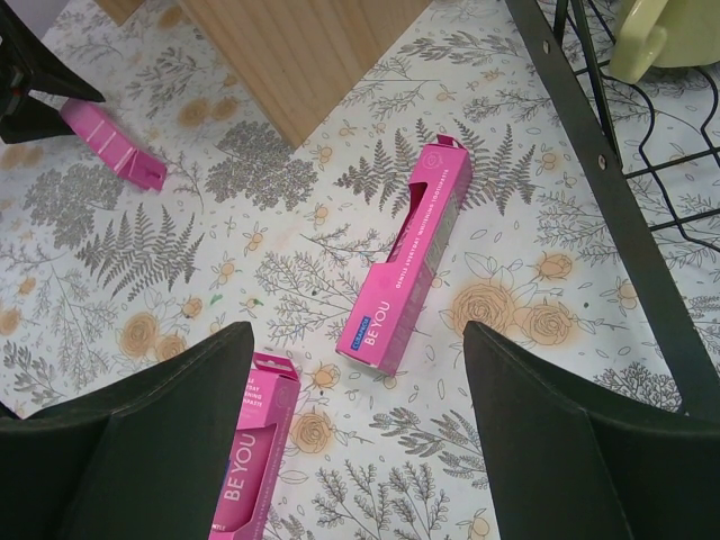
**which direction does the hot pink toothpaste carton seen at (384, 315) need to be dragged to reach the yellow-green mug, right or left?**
right

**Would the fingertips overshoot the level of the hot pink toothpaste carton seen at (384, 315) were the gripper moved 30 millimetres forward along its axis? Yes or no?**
no

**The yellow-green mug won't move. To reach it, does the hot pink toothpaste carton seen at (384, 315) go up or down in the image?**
up

